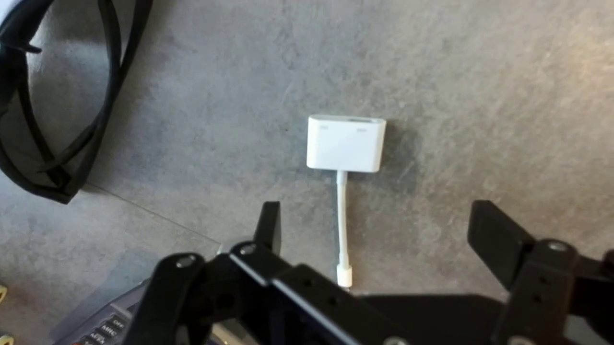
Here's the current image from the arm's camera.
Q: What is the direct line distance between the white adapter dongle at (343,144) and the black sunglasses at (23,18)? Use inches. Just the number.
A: 5.4
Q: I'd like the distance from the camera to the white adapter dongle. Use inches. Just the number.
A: 6.6
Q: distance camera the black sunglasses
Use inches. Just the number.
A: 5.3
